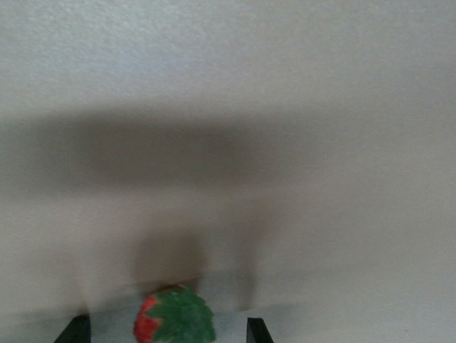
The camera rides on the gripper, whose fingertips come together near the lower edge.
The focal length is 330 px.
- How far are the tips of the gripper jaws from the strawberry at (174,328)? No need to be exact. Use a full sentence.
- The straight-line distance between the gripper tips and the strawberry at (174,328) is 44 mm.
